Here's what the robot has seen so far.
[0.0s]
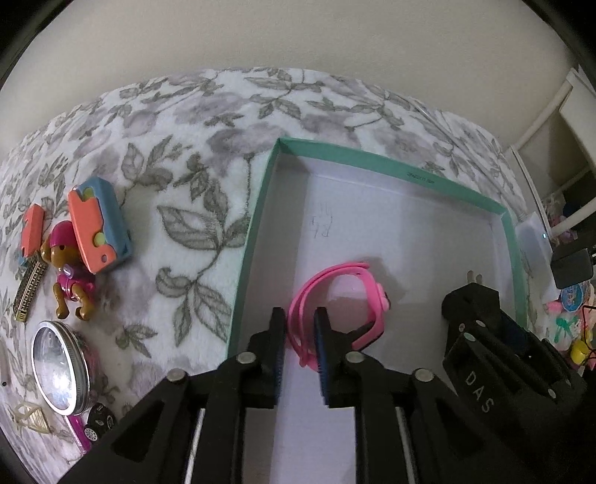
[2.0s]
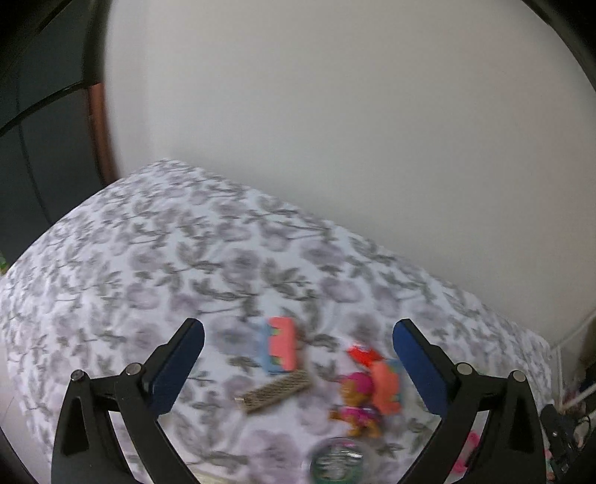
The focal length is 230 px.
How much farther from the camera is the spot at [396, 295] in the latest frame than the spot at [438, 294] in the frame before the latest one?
202 mm

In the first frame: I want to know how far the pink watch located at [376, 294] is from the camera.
127 mm

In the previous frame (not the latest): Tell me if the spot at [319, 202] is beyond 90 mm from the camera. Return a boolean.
true

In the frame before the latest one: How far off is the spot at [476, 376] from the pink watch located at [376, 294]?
75 mm

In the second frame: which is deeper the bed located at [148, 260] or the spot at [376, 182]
the spot at [376, 182]

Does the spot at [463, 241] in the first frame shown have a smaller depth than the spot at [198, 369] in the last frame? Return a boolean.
true

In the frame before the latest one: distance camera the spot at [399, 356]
128 mm

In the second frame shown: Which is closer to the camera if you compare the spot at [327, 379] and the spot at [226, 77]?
the spot at [327, 379]

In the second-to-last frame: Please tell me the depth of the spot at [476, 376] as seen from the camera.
64 mm

